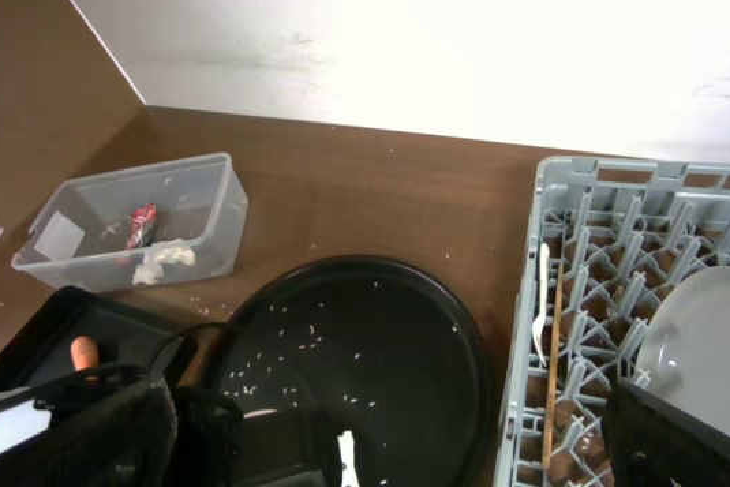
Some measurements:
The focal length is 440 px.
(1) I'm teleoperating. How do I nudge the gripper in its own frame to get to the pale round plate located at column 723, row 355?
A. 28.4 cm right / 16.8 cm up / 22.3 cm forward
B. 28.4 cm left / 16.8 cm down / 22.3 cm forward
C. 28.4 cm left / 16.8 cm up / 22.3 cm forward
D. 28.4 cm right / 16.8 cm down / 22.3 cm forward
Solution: D
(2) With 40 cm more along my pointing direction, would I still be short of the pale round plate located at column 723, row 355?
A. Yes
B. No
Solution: B
